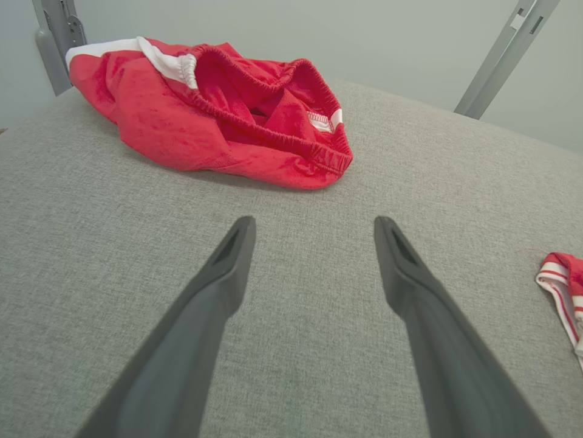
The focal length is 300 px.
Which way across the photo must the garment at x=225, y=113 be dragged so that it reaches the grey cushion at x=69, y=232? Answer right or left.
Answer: Left.
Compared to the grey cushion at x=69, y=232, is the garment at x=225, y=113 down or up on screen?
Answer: Up.
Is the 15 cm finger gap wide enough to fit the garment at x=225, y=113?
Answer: Yep.
